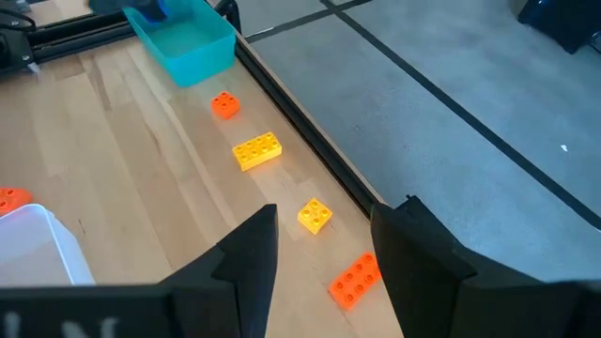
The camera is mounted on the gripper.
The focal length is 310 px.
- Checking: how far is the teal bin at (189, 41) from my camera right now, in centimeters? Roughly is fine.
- Its depth is about 58 cm.
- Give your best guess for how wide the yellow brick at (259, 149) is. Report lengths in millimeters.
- Approximately 36 mm.
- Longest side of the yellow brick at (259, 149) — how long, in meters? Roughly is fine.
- around 0.06 m
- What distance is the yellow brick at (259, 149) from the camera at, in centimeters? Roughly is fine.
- Somewhere near 44 cm.
